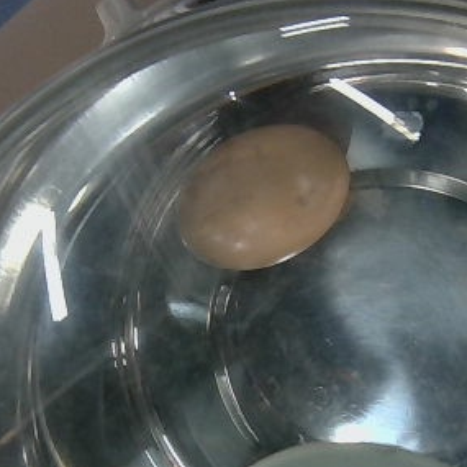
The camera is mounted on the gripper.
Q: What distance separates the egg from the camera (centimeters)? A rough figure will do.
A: 23
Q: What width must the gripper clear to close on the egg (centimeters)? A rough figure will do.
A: 6
